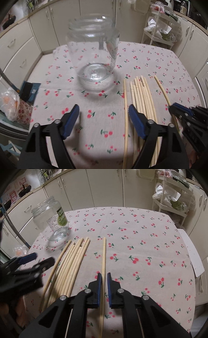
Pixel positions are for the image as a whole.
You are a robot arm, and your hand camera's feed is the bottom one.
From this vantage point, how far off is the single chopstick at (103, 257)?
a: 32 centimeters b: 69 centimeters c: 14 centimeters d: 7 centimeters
c
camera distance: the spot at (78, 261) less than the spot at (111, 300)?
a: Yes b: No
b
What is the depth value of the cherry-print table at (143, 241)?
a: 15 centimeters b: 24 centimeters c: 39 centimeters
a
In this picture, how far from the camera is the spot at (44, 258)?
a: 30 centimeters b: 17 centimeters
b
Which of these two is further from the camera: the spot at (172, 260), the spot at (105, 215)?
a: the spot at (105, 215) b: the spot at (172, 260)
a
